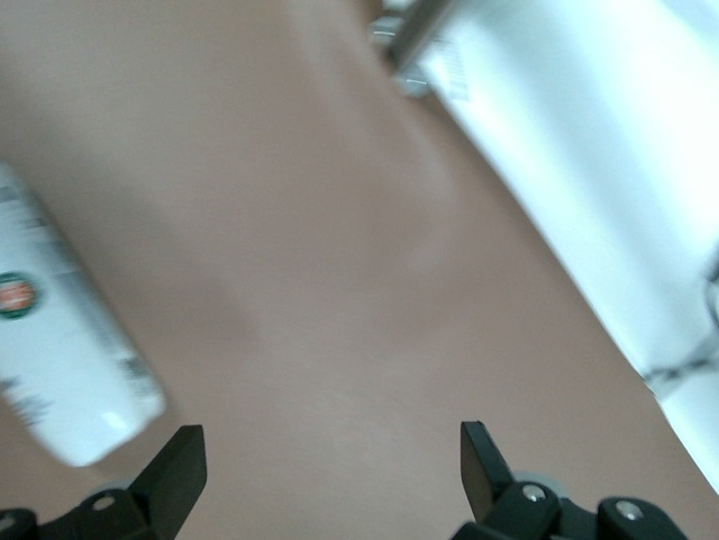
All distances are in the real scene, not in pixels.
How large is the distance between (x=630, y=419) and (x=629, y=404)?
0.02 meters

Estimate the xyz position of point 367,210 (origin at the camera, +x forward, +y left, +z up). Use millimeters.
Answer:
(429, -6, 60)

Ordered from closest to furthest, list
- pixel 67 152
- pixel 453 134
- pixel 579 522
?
pixel 579 522
pixel 67 152
pixel 453 134

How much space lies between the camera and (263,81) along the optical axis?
0.41 meters

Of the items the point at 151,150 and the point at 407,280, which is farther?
the point at 407,280

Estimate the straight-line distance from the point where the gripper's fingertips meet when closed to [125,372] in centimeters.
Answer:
21.2

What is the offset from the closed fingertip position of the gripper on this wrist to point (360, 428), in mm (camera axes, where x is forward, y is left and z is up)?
(245, -9, -87)

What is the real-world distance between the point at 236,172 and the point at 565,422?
43.7 cm

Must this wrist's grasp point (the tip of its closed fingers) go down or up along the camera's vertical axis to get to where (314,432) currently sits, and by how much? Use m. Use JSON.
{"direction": "down", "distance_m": 0.086}

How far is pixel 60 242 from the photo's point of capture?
0.34 m

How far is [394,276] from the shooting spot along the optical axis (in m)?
0.43

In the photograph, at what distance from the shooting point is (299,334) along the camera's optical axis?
0.40m

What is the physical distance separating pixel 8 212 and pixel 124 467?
0.691 ft

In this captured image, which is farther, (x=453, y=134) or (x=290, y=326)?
(x=453, y=134)

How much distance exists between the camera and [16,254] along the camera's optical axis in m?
0.28

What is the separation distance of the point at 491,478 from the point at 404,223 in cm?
34.3

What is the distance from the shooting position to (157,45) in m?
0.38

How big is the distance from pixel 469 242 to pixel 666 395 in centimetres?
32.3

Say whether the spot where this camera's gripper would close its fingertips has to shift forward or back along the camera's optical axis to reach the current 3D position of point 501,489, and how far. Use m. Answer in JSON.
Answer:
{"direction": "back", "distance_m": 0.052}

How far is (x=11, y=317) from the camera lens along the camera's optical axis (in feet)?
0.88

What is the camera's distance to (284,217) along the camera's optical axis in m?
0.40

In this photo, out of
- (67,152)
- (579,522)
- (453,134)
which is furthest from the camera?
(453,134)

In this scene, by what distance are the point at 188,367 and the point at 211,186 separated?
0.16 meters

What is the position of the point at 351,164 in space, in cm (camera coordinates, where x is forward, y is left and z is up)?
(42.7, 1.1, 10.5)

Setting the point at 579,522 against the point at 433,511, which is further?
the point at 433,511

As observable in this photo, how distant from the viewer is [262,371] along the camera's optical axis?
0.39m

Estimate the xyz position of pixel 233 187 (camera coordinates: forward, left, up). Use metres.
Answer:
(0.390, 0.116, 0.076)
